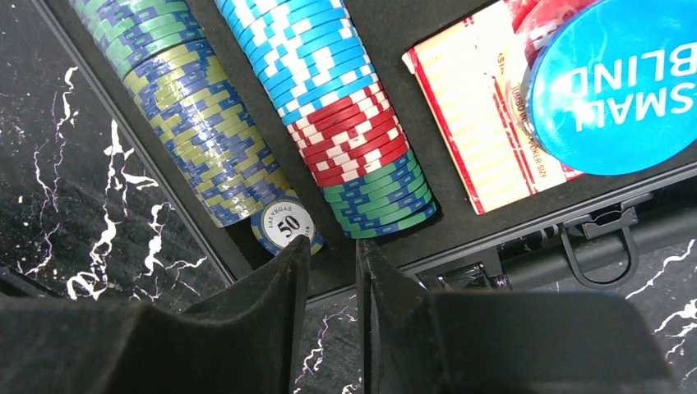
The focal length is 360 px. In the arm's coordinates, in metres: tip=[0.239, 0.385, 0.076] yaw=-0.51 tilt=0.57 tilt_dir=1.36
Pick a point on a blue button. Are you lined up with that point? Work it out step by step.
Blue button: pixel (613, 88)
Spot straight below the gripper: (334, 235)
Error right in the image ~ 0.086 m
Error up in the image ~ 0.062 m
Image right, in the arm's axes = (cos(yaw), sin(yaw)) = (cos(-0.51), sin(-0.51)) = (0.873, -0.488)
Image up, in the arm's axes = (-sin(yaw), cos(yaw)) = (0.488, 0.873)
Move = error right * image right + error up * image up = 0.086 * (0.873, -0.488) + 0.062 * (0.488, 0.873) = (0.105, 0.012) m
Goal = tip + move = (0.239, 0.385) + (0.105, 0.012) = (0.344, 0.397) m
Distance to move = sqrt(0.105**2 + 0.012**2) = 0.106 m
Lined up (within 0.02 m)? 0.106 >= 0.02, so no
